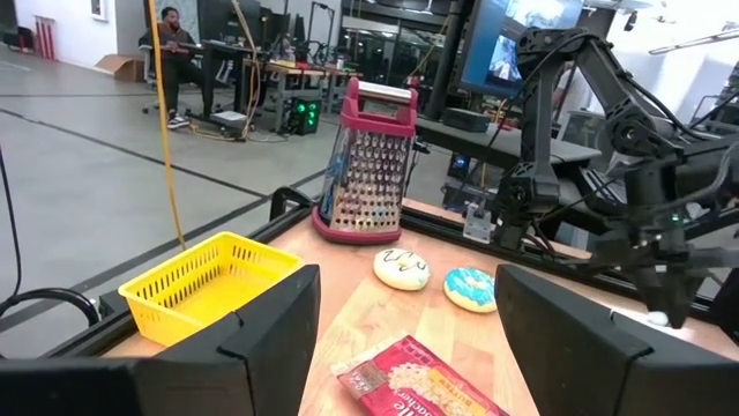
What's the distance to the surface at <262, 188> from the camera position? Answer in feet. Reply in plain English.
The surface at <262, 188> sits about 9.6 ft away.

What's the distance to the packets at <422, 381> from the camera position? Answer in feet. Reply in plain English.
The packets at <422, 381> sits about 1.2 ft away.

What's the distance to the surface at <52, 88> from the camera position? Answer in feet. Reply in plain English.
The surface at <52, 88> sits about 13.9 ft away.

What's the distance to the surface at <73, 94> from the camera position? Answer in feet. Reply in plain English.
The surface at <73, 94> sits about 13.8 ft away.

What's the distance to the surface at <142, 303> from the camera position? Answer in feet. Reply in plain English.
The surface at <142, 303> sits about 1.1 ft away.

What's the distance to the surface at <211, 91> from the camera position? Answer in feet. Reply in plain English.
The surface at <211, 91> sits about 13.1 ft away.

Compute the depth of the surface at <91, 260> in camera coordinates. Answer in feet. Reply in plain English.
5.7 ft from the camera.

